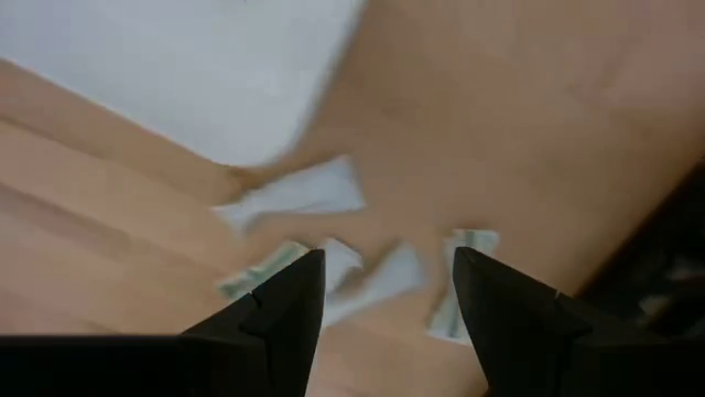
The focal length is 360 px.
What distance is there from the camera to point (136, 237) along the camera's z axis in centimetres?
22.7

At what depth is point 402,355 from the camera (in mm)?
255

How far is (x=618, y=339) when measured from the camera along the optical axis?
0.055 meters

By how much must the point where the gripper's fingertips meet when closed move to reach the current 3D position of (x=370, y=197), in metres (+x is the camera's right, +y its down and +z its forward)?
(-0.001, -0.020, 0.097)

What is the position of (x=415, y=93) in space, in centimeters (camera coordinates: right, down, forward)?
(3.1, -5.5, 18.1)

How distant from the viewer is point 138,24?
17.5cm

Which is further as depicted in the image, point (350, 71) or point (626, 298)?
point (626, 298)

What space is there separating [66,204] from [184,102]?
110 mm

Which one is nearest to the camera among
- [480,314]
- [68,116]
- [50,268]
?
[480,314]

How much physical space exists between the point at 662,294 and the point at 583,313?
200 millimetres

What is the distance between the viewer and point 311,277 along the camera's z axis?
84mm

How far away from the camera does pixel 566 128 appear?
0.603ft

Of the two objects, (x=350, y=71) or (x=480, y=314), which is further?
(x=350, y=71)

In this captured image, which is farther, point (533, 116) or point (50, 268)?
point (50, 268)

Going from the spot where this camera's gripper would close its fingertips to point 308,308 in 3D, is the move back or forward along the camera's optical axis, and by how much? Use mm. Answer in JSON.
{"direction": "back", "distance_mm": 27}

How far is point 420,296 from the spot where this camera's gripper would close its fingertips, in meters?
0.135

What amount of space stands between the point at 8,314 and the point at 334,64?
303 millimetres

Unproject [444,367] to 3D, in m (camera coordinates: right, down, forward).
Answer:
(0.065, 0.122, 0.258)

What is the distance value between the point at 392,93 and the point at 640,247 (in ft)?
0.542

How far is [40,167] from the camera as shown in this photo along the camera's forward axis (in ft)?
0.694

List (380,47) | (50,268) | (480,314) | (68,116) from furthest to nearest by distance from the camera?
(50,268) > (68,116) > (380,47) > (480,314)

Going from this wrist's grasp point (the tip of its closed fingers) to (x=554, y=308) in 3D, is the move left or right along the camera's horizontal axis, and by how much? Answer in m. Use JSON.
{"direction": "right", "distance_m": 0.027}

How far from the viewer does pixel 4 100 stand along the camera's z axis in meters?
0.196

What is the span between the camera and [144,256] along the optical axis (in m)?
0.233

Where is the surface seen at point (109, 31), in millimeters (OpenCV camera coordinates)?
(-124, -85, 177)

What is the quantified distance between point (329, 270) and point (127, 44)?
0.165 metres

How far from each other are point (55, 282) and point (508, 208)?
307 mm
